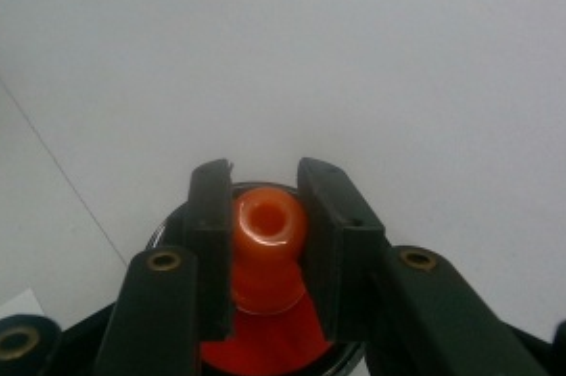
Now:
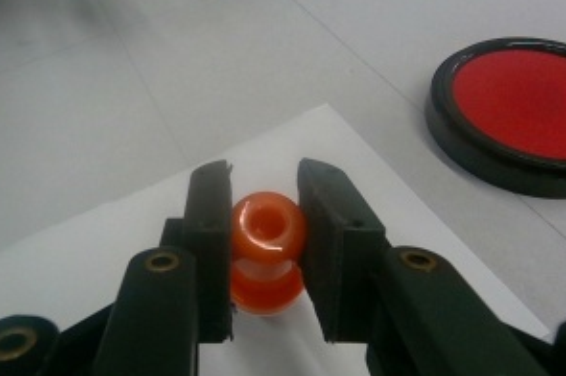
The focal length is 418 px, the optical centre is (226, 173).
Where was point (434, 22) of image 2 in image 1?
[184, 144]
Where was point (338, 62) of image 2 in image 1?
[61, 214]
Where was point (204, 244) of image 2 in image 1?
on the gripper
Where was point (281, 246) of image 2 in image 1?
moved
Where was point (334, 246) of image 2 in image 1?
on the gripper
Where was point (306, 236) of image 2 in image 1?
on the gripper
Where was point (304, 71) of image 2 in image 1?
[14, 234]
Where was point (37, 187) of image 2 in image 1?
out of view
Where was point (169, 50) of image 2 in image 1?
out of view
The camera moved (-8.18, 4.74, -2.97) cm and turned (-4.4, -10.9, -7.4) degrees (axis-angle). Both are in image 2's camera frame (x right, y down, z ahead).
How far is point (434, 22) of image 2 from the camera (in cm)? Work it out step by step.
Match in image 1: (184, 144)
Lens distortion: small
Without the rotation = (184, 144) rotated by (4.4, 10.9, 7.4) degrees = (270, 111)
Parallax in x = 270 - 434 = -164 px
Pixels from centre = 270 - 226 = 44 px
Depth = (focal length * move right - pixels from centre * move ahead) / parallax = (418 * (-8.18) - 44 * (-2.97)) / (-164) = (-3419.24 - (-130.68)) / (-164) = -3288.56 / (-164) = 20.1 cm
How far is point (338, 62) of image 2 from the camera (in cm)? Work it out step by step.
Match in image 1: (61, 214)
Lens distortion: small
Without the rotation = (61, 214) rotated by (4.4, 10.9, 7.4) degrees = (146, 165)
Parallax in x = 146 - 338 = -192 px
Pixels from centre = 146 - 226 = -80 px
Depth = (focal length * move right - pixels from centre * move ahead) / parallax = (418 * (-8.18) - (-80) * (-2.97)) / (-192) = (-3419.24 - 237.6) / (-192) = -3656.84 / (-192) = 19.0 cm
